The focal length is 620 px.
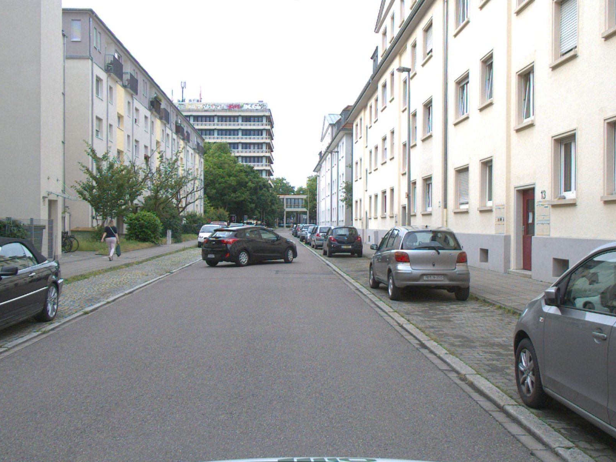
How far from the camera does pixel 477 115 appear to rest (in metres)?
20.4

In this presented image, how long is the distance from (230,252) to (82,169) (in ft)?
77.8

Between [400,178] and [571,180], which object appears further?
[400,178]

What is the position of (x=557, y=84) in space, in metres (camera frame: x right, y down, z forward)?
(5.81, -3.26, 14.60)

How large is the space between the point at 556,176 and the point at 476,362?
8.97 m

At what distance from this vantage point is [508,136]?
58.4 ft

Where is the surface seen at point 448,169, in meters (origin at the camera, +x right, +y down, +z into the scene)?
(5.35, -2.22, 23.82)

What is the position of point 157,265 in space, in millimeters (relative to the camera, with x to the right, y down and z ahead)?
(-5983, 1293, 24542)

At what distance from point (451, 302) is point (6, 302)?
8.34m

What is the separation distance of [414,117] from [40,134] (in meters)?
16.5

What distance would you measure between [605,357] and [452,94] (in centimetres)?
2026

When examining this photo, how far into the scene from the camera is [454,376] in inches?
259

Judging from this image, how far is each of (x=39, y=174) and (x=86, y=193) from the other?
19674mm

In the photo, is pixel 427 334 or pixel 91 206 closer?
pixel 427 334

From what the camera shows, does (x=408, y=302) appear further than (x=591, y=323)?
Yes

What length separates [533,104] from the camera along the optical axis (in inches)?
655

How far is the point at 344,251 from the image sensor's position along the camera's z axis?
30290 millimetres

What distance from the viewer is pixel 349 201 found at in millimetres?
57585

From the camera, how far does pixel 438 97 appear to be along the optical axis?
24536 mm

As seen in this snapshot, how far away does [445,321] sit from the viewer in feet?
33.4

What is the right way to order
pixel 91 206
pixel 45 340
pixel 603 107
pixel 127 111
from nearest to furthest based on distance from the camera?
1. pixel 45 340
2. pixel 603 107
3. pixel 91 206
4. pixel 127 111

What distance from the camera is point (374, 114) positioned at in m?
42.3

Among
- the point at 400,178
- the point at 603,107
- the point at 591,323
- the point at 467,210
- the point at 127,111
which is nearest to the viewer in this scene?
the point at 591,323
